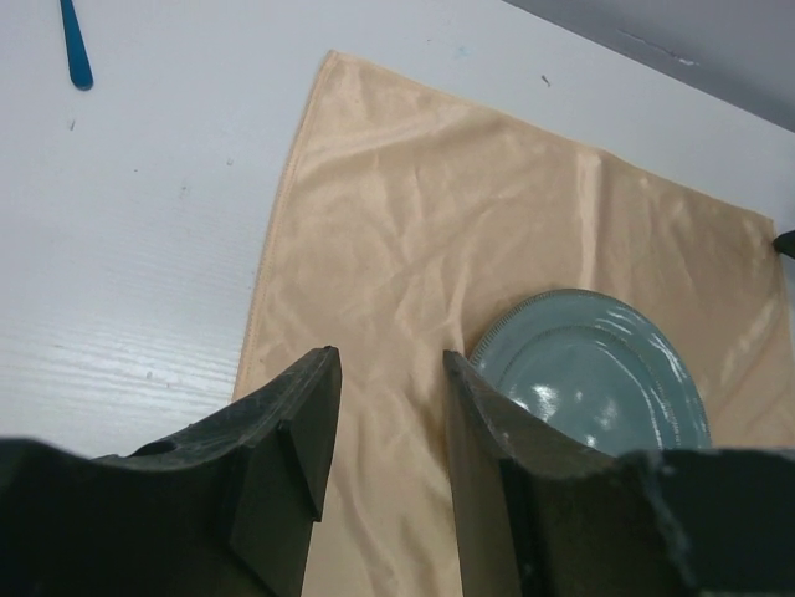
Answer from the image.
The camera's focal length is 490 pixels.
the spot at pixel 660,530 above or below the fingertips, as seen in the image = Below
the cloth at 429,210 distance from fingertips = 22.8 centimeters
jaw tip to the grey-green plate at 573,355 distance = 24.9 centimeters
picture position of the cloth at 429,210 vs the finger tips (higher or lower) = Higher
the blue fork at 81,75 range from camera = 29.5 centimeters
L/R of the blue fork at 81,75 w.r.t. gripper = Left
